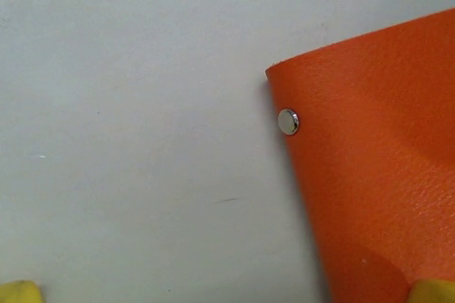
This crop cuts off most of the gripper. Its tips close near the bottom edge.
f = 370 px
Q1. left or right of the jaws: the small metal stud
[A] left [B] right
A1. B

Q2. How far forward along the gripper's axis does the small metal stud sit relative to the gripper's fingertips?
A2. 1.6 cm

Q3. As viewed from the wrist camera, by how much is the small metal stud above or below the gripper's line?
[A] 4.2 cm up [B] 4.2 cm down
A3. A

